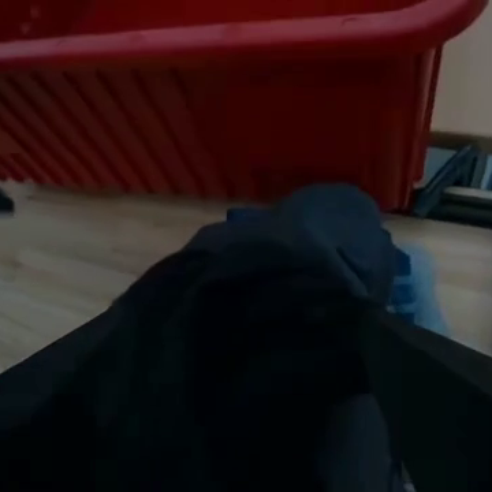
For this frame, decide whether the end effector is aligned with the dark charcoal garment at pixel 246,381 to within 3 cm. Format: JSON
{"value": false}
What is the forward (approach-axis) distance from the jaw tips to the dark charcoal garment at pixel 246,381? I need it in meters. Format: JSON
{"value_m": 0.059}
